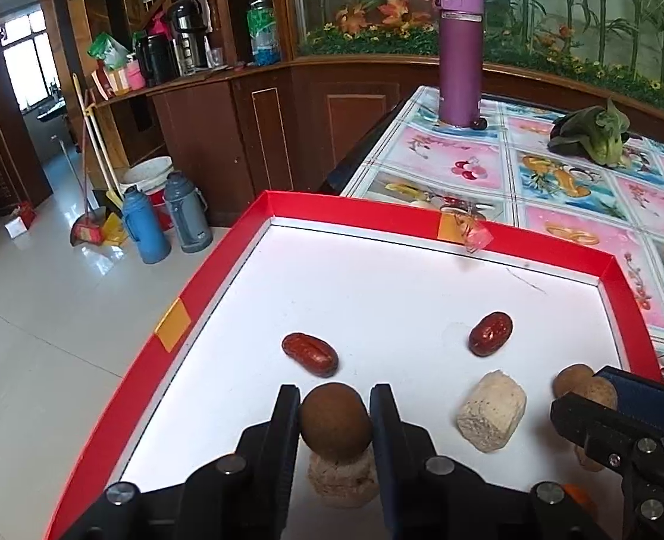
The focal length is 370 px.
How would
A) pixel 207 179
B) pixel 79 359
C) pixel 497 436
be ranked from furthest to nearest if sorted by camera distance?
pixel 207 179, pixel 79 359, pixel 497 436

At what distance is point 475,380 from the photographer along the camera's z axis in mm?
166

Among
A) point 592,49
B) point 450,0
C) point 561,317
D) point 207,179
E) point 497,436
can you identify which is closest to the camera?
point 497,436

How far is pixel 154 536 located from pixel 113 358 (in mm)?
1376

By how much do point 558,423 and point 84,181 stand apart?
2345mm

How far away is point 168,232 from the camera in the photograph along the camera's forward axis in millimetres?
1662

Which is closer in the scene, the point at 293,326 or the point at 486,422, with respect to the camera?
the point at 486,422

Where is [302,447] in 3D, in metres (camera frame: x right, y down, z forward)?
(-0.013, 0.076, 0.144)

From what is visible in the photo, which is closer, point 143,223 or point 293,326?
point 293,326

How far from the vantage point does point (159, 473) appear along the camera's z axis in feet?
0.438

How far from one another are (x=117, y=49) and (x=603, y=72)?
203.2cm

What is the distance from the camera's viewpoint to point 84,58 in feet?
4.208

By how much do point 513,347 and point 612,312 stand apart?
90 millimetres

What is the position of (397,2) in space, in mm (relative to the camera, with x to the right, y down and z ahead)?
(226, -957, 1031)

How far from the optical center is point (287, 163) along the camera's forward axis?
152.4 centimetres

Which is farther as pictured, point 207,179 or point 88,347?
point 207,179

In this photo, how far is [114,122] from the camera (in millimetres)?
1551

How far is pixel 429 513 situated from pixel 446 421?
94 mm

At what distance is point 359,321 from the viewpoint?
0.199m

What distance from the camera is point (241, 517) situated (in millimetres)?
62

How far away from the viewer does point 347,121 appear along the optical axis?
136.2cm

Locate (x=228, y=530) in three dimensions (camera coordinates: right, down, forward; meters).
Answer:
(-0.021, 0.051, 0.056)

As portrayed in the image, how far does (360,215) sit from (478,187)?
6.14 inches
